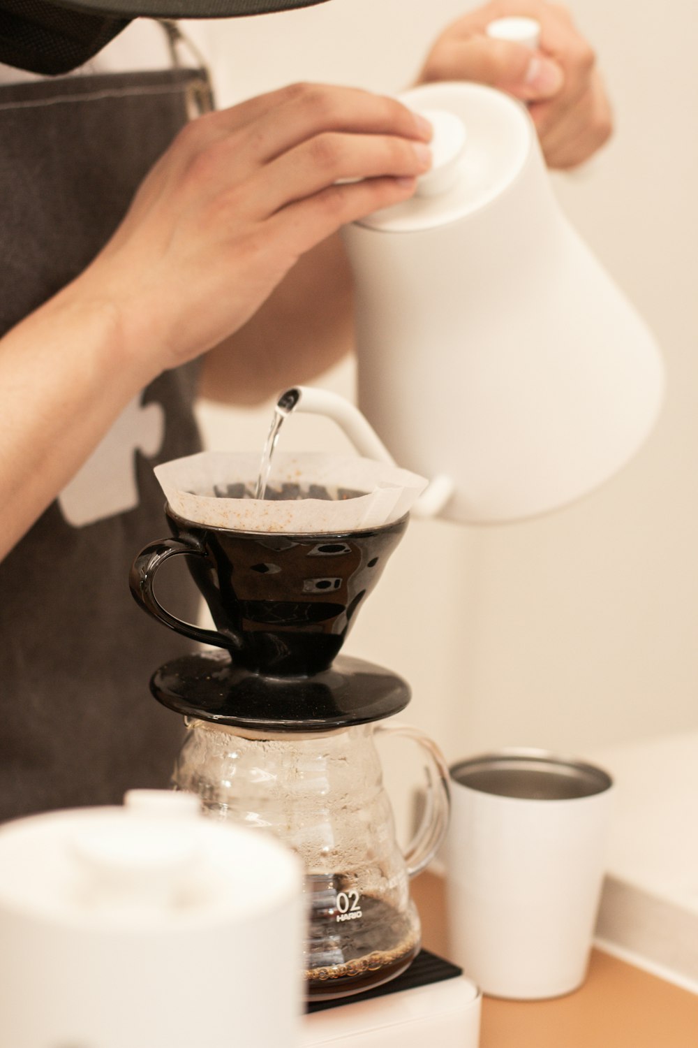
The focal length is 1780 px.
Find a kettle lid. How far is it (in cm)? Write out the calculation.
Position in the image: (461, 155)
Opposite edges: (403, 230), (505, 94)
Apparent size = √((505 - 403)² + (230 - 94)²) = 170 px
Actual size ≈ 8.9 cm
Depth = focal length · actual size / apparent size = 1780 · 8.9 / 170 = 93.2 cm
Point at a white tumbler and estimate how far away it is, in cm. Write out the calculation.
Position in the image: (525, 871)
Opposite edges: (519, 999), (532, 750)
Apparent size = √((532 - 519)² + (999 - 750)²) = 249 px
Actual size ≈ 12.4 cm
Depth = focal length · actual size / apparent size = 1780 · 12.4 / 249 = 88.6 cm
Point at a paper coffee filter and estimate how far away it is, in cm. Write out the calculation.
Position in the image: (293, 511)
Opposite edges: (161, 485), (419, 494)
Apparent size = √((419 - 161)² + (494 - 485)²) = 258 px
Actual size ≈ 11.3 cm
Depth = focal length · actual size / apparent size = 1780 · 11.3 / 258 = 78.0 cm
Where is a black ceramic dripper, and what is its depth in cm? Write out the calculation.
Position in the image: (274, 626)
Opposite edges: (132, 576), (408, 689)
Apparent size = √((408 - 132)² + (689 - 576)²) = 298 px
Actual size ≈ 12.9 cm
Depth = focal length · actual size / apparent size = 1780 · 12.9 / 298 = 77.1 cm
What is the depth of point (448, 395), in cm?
94.5
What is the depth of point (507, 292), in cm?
93.2
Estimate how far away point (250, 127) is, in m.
0.927
